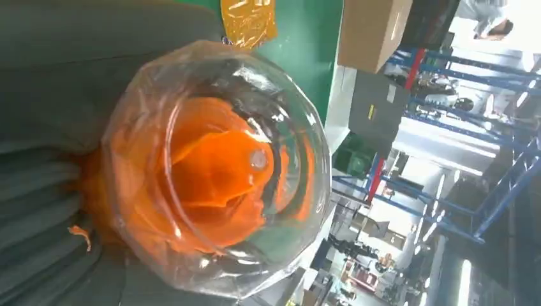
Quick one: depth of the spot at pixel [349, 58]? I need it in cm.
76.0
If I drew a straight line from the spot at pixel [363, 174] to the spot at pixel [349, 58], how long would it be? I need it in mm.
1822
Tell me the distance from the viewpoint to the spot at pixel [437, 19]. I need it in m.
1.452
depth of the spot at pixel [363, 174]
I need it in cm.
242.5
